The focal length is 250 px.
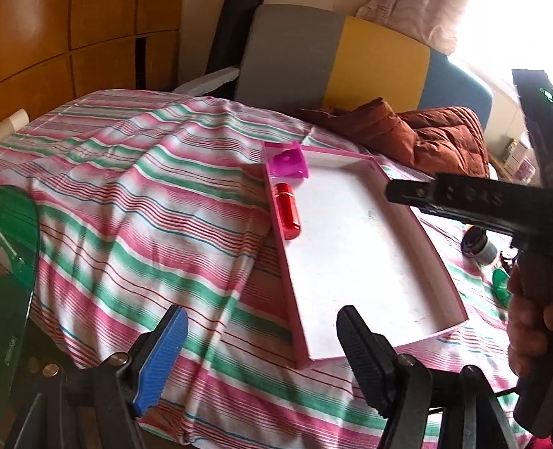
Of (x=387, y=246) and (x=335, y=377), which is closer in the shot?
(x=335, y=377)

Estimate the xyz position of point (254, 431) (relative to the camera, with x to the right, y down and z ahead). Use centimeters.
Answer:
(-1.3, 14.9, 13.8)

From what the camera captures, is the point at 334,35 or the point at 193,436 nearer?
the point at 193,436

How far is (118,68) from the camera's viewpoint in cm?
79.1

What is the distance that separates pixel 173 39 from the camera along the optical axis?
1.048 m

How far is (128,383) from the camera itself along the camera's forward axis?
58 mm

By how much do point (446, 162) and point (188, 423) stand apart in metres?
0.616

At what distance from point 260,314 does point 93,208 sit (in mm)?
236

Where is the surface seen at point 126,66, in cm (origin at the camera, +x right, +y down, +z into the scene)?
(-65.7, -72.7, 83.1)

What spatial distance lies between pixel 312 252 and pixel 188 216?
0.456ft

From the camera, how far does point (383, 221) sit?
1.046ft

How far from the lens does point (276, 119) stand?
0.505 meters

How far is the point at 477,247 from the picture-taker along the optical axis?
1.012ft

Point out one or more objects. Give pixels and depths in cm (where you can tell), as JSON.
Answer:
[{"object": "shallow pink-rimmed tray", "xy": [445, 272], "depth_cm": 23.8}, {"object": "red metal cylinder", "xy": [288, 217], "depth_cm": 25.8}, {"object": "black-and-grey cylinder", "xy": [482, 246]}]

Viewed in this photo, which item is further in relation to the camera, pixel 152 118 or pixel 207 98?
pixel 207 98

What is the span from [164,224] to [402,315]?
0.878ft

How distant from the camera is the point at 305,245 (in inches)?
10.42

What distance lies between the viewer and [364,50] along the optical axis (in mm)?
794
